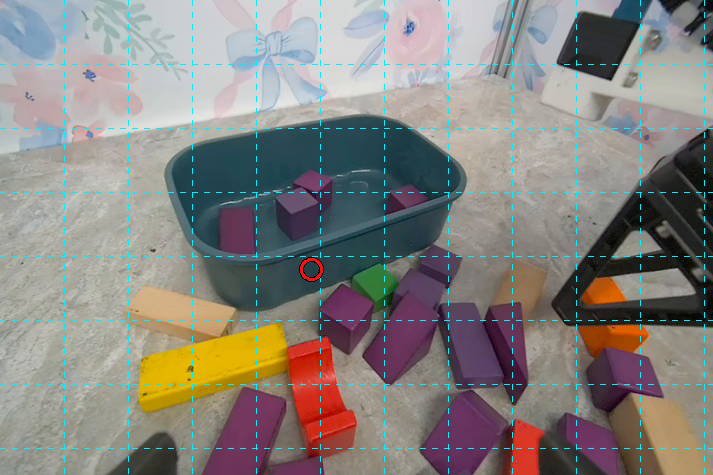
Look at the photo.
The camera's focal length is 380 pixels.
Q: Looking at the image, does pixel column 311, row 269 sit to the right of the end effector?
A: nope
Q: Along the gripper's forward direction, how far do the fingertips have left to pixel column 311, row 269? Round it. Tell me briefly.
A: Pixel column 311, row 269: 7 inches.
